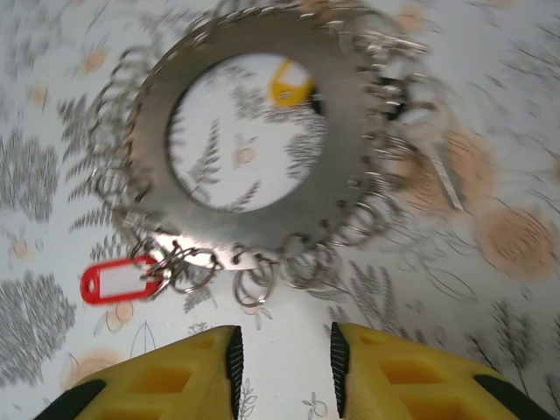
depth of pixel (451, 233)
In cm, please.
14.3cm
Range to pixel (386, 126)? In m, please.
0.157m
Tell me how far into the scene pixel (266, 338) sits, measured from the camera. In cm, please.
15.2cm
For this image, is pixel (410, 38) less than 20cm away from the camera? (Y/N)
Y
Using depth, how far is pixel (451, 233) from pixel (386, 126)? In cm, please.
5.5cm
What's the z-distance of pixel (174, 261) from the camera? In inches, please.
6.7in
